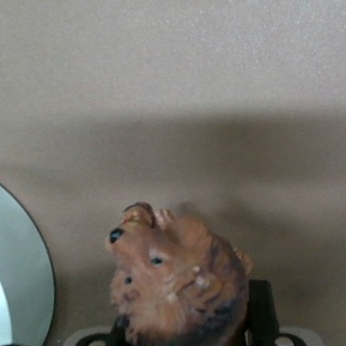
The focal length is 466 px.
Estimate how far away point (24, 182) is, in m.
0.193
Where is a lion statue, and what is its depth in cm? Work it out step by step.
Position in the image: (178, 286)
Edge pixels: (115, 309), (248, 309)
Size in pixels = 248 - 115 = 133 px
Real size ~ 3.5 cm
Depth = focal length * real size / size in pixels = 466 * 3.5 / 133 = 12.3 cm
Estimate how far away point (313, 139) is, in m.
0.185
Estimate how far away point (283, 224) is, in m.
0.191
